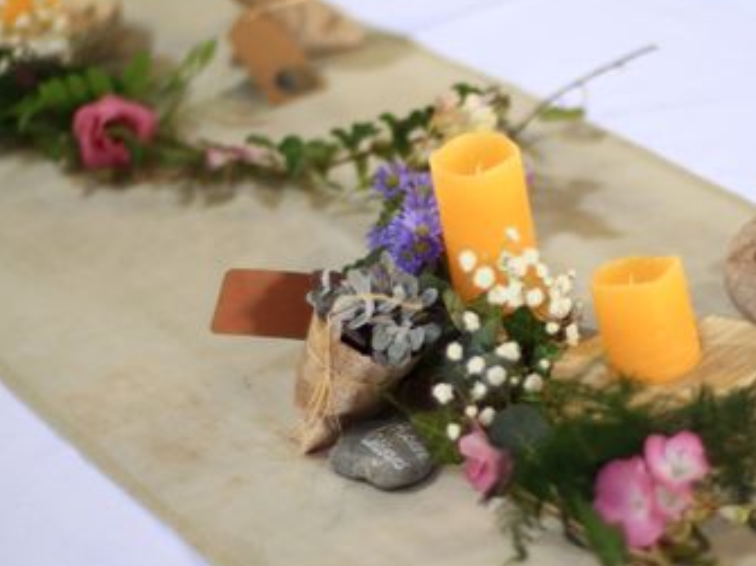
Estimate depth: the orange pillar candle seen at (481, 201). Depth: 5.4 ft.
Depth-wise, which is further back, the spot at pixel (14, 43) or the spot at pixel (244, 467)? Farther: the spot at pixel (14, 43)
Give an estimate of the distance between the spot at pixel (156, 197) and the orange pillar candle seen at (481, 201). roughly 1.3 ft
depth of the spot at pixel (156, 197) Roughly 6.4 ft from the viewpoint.
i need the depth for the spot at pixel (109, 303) 6.0 ft, roughly.
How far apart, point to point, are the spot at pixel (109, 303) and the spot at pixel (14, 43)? Close to 1.1 ft.
